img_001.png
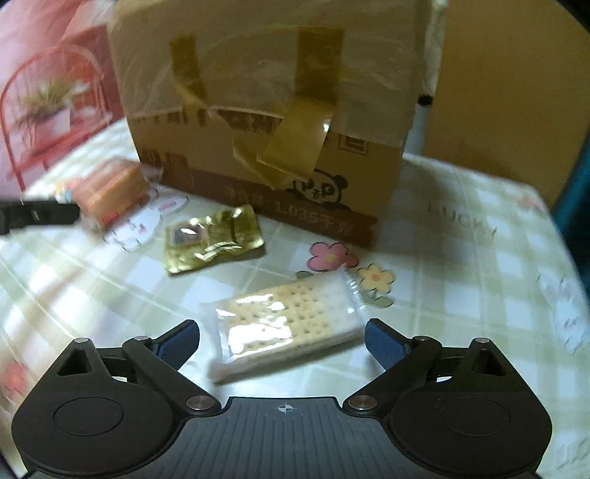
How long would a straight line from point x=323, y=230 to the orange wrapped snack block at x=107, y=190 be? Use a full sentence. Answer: A straight line from point x=323, y=230 to the orange wrapped snack block at x=107, y=190 would be 9.3 inches long.
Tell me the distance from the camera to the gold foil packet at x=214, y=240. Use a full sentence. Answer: In this image, the depth of the gold foil packet at x=214, y=240 is roughly 9.7 inches.
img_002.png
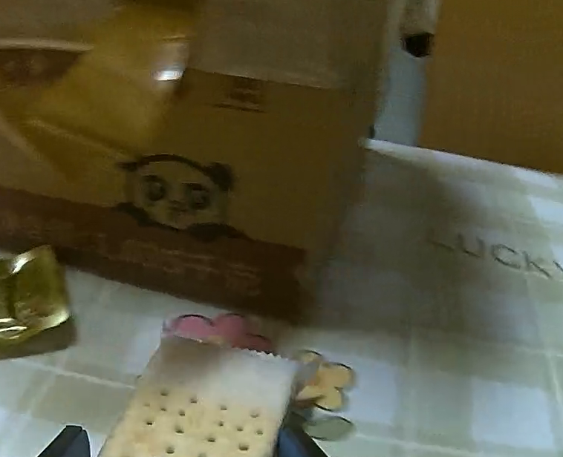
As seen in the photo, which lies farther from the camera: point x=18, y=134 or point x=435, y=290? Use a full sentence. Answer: Looking at point x=18, y=134 and point x=435, y=290, the one further back is point x=435, y=290.
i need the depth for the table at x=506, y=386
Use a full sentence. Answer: Seen from the camera, the table at x=506, y=386 lies at a depth of 8.4 inches.
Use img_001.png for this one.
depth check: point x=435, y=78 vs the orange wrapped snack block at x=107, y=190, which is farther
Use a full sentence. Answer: Given point x=435, y=78 and the orange wrapped snack block at x=107, y=190, the farther one from the lens is point x=435, y=78.
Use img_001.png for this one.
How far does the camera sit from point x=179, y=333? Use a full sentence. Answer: The camera's distance to point x=179, y=333 comes out to 4.2 inches.
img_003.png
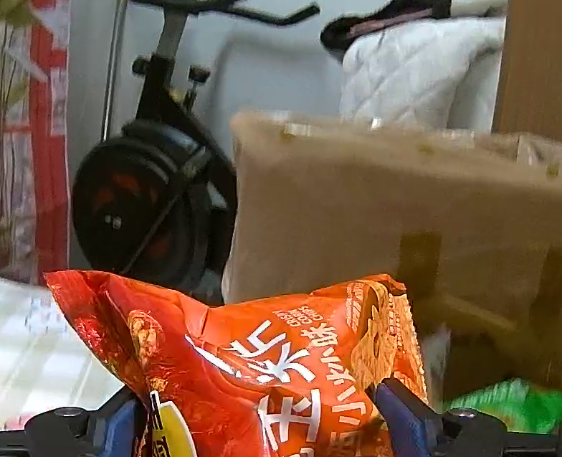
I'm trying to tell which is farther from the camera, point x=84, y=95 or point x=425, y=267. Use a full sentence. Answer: Of the pair point x=84, y=95 and point x=425, y=267, the one farther out is point x=84, y=95.
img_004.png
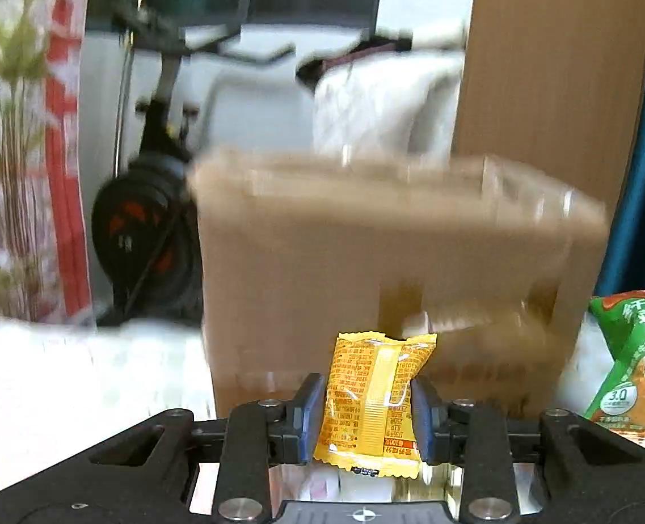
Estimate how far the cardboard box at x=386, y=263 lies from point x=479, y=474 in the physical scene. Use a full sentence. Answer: Taking depth into account, point x=479, y=474 and the cardboard box at x=386, y=263 are 7.2 inches apart.
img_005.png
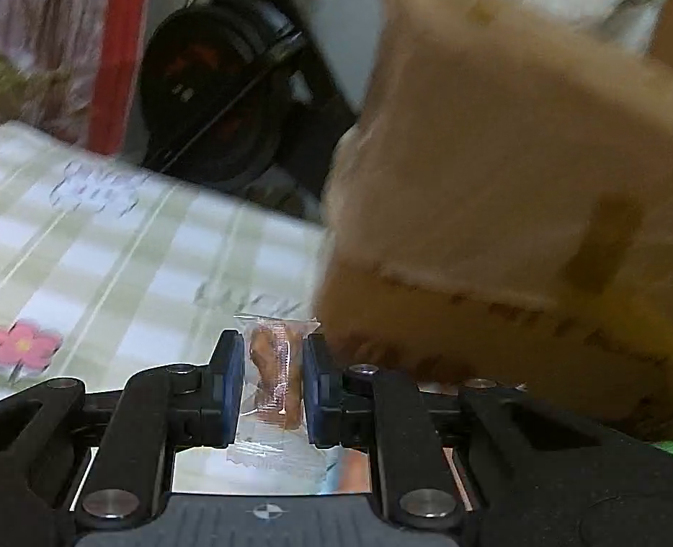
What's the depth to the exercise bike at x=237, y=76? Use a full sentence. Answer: The camera sees the exercise bike at x=237, y=76 at a depth of 42.5 inches.
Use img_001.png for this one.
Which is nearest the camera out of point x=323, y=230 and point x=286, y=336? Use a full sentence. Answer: When point x=323, y=230 and point x=286, y=336 are compared by distance to the camera, the closer is point x=286, y=336.
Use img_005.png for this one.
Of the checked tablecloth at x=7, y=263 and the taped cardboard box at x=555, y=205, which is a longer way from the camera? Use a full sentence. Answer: Between the checked tablecloth at x=7, y=263 and the taped cardboard box at x=555, y=205, the more distant from the lens is the checked tablecloth.
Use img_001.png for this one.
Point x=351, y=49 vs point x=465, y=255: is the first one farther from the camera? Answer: No.
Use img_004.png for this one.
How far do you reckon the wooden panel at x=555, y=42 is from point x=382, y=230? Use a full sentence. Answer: The distance of the wooden panel at x=555, y=42 from point x=382, y=230 is about 25.3 inches.
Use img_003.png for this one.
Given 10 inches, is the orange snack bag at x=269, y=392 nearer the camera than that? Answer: Yes.
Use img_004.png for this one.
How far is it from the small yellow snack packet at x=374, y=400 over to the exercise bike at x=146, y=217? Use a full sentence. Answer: The estimated distance from the exercise bike at x=146, y=217 to the small yellow snack packet at x=374, y=400 is 44.4 inches.
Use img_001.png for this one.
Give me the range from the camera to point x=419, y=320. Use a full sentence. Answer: From the look of it, point x=419, y=320 is 7.5 inches from the camera.
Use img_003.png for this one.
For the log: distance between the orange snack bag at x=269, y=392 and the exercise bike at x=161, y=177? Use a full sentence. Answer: The exercise bike at x=161, y=177 lies at a distance from the orange snack bag at x=269, y=392 of about 46.1 inches.
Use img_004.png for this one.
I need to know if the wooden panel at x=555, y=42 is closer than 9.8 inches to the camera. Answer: No.
